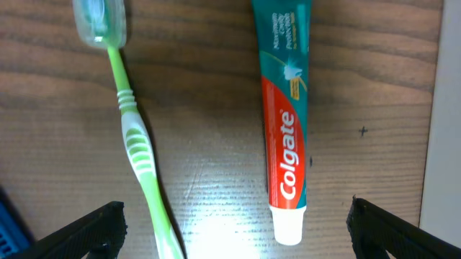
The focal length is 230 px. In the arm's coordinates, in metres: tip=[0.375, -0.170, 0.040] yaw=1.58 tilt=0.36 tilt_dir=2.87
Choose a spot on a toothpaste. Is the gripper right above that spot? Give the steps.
Toothpaste: pixel (282, 16)
Where the gripper would land: (222, 176)
Gap right in the picture ≈ 0.031 m
Gap up in the picture ≈ 0.090 m
Picture right, in the arm's axes = (cos(yaw), sin(yaw)) = (cos(1.58), sin(1.58)) = (-0.009, 1.000)
Picture up, in the arm's axes = (-sin(yaw), cos(yaw)) = (-1.000, -0.009)
Move = gap right × picture right + gap up × picture up = 0.031 × (-0.009, 1.000) + 0.090 × (-1.000, -0.009) = (-0.090, 0.030) m
Target = tip + move = (0.375, -0.170) + (-0.090, 0.030) = (0.285, -0.140) m
Distance to move = √((-0.090)² + 0.030²) = 0.095 m
Lined up (within 0.02 m)? 0.095 ≥ 0.02, so no
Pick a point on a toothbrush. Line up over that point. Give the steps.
Toothbrush: pixel (99, 14)
Where the gripper would land: (222, 176)
Gap right in the picture ≈ -0.057 m
Gap up in the picture ≈ 0.085 m
Picture right, in the arm's axes = (cos(yaw), sin(yaw)) = (cos(1.58), sin(1.58)) = (-0.009, 1.000)
Picture up, in the arm's axes = (-sin(yaw), cos(yaw)) = (-1.000, -0.009)
Move = gap right × picture right + gap up × picture up = -0.057 × (-0.009, 1.000) + 0.085 × (-1.000, -0.009) = (-0.084, -0.058) m
Target = tip + move = (0.375, -0.170) + (-0.084, -0.058) = (0.291, -0.228) m
Distance to move = √((-0.084)² + (-0.058)²) = 0.102 m
Lined up before the move (within 0.02 m)? 0.102 ≥ 0.02, so no
